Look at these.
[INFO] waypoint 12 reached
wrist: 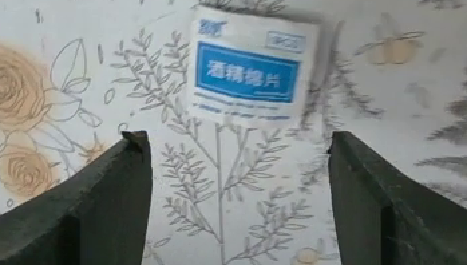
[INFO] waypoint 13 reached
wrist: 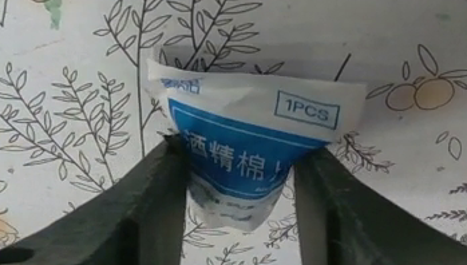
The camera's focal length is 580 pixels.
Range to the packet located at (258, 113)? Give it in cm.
12.8 cm
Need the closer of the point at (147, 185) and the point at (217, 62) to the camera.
the point at (147, 185)
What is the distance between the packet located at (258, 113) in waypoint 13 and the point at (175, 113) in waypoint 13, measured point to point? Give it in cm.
1.9 cm
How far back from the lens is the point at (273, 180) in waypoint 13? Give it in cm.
13.9 cm
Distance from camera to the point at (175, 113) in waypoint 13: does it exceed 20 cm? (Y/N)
N
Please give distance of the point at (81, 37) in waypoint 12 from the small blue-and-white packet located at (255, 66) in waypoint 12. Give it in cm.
7.2 cm
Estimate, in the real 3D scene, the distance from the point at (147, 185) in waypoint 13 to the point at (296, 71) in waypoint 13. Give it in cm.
4.6 cm
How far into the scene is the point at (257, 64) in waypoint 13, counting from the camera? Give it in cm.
13.1 cm
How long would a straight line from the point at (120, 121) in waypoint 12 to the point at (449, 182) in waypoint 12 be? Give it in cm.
14.1 cm
